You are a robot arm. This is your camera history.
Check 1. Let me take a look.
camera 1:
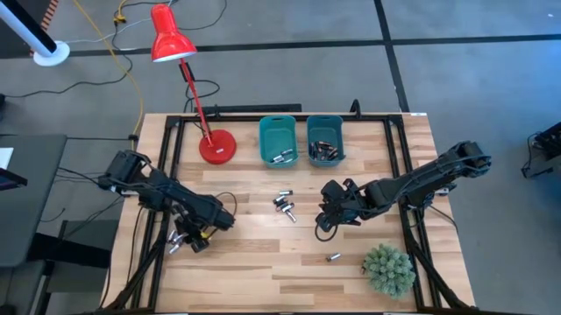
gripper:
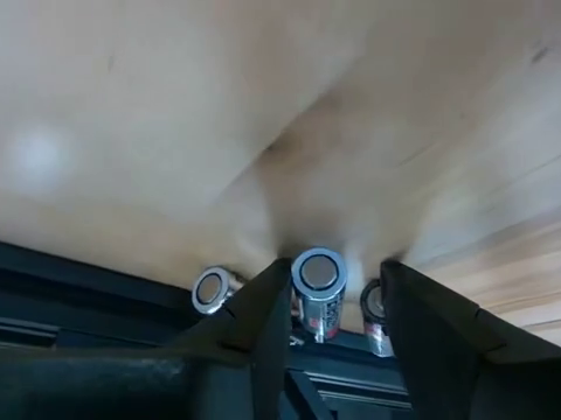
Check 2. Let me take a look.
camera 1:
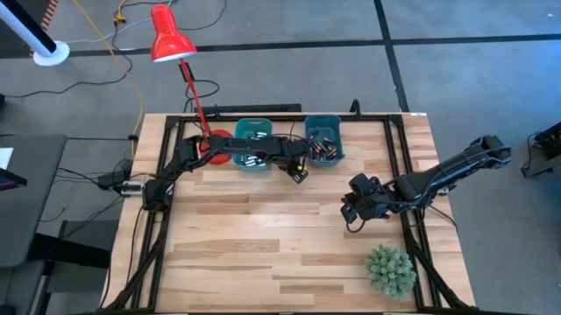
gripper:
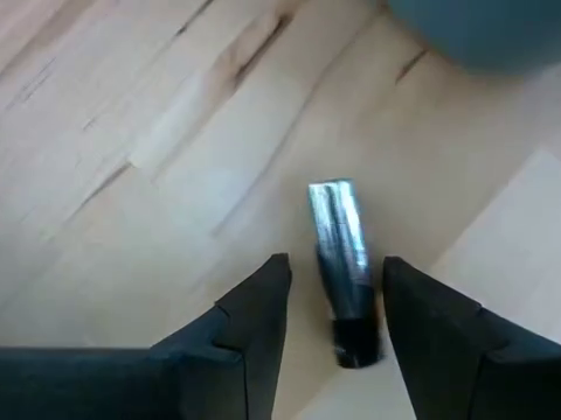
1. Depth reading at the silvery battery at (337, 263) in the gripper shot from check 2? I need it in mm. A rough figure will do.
93
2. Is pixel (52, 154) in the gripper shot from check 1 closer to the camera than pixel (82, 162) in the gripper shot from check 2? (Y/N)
Y
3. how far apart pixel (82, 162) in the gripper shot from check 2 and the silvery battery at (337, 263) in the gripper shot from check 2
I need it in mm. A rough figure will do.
70
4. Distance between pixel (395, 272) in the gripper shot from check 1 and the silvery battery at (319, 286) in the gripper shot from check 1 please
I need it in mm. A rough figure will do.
20
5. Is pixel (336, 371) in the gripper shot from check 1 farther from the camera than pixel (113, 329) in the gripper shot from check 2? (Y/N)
Y
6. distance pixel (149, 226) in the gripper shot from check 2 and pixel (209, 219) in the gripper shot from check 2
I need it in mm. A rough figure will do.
16
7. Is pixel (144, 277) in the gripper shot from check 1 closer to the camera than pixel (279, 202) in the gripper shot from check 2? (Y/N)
N
